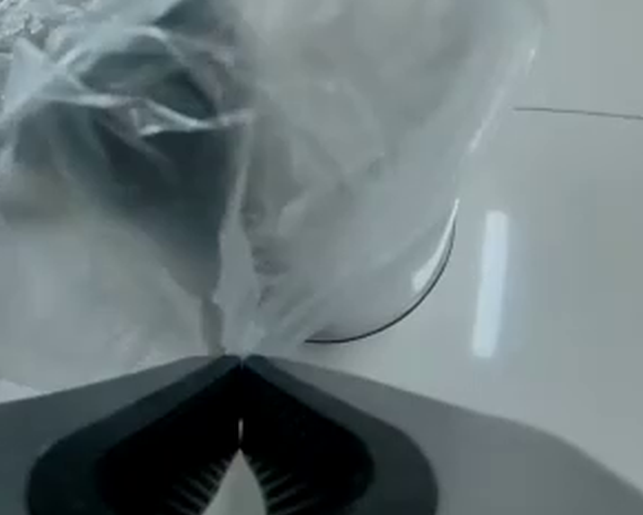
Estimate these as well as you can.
please estimate depth for point <394, 312>
(A) 30.3cm
(B) 64.6cm
Answer:
(A) 30.3cm
What distance is point <471, 368> from the camera at?
(A) 19.8cm
(B) 27.7cm
Answer:
(B) 27.7cm
Point <403, 306> is how far from the camera?
(A) 9.7cm
(B) 30.3cm
(C) 53.6cm
(D) 17.1cm
Answer:
(B) 30.3cm
